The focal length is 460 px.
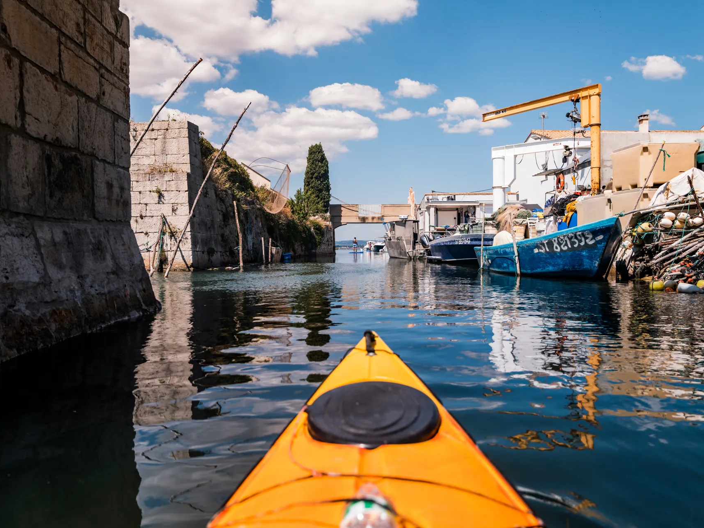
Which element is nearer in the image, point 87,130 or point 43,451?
point 43,451

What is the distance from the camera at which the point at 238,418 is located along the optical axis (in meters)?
2.66

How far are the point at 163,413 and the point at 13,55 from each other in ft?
11.3

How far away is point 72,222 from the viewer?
5.03m

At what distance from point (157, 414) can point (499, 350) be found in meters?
3.13

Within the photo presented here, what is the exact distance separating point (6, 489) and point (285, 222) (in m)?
31.4

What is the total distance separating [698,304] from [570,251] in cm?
554

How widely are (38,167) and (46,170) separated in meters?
0.15

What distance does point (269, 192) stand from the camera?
29.8 m

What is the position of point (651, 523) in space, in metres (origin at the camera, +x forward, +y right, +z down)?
(1.65, 1.05, 0.91)

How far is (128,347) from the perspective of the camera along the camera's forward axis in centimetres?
456

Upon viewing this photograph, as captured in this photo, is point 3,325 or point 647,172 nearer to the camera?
point 3,325

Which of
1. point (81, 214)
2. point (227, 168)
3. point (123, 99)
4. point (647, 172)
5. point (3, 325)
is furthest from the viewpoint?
point (227, 168)

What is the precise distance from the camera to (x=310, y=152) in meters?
54.3

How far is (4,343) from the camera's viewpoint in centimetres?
367

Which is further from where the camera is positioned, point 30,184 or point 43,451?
point 30,184

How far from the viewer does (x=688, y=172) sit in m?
11.6

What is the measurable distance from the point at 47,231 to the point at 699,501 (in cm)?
526

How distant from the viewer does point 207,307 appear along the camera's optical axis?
25.8 ft

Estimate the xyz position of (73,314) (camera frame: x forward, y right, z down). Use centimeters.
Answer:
(478, -291, 53)

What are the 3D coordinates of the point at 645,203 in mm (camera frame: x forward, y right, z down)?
(13325, 8335, -1707)

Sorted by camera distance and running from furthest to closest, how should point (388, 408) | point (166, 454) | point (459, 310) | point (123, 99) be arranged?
point (459, 310) > point (123, 99) > point (166, 454) > point (388, 408)

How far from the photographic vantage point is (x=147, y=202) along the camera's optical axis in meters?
17.7
